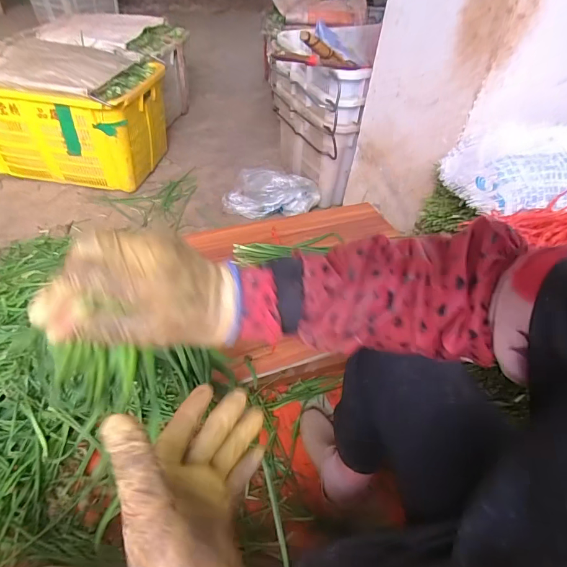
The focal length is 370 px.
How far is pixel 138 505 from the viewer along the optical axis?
0.607 feet

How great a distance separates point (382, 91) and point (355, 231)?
55.0cm

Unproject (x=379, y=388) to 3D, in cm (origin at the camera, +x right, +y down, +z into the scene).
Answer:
(13.9, 15.2, 53.3)

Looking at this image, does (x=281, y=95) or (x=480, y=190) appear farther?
(x=281, y=95)

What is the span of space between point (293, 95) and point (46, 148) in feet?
3.32

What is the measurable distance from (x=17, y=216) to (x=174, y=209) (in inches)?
22.26

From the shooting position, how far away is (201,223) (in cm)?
142.4

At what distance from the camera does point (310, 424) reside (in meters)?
0.80

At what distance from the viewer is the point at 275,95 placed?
59.31 inches

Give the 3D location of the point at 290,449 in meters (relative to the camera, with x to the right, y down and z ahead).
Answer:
(0.016, 0.366, 0.810)

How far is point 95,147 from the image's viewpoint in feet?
4.68

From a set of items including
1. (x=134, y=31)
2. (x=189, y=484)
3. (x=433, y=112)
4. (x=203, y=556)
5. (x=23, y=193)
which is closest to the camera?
(x=203, y=556)

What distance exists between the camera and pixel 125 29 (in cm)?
199.9

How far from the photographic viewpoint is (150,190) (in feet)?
5.12

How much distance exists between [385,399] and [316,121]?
102.9 centimetres

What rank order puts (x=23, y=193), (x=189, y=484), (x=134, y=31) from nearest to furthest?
(x=189, y=484) < (x=23, y=193) < (x=134, y=31)

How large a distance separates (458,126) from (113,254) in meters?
0.95

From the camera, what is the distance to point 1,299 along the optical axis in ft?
3.13

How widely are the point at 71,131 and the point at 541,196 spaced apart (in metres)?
1.55

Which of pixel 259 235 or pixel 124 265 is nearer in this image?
pixel 124 265

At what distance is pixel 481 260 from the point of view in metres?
0.28

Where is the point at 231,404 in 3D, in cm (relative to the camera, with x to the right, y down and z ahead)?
(-4.2, 9.7, 29.5)
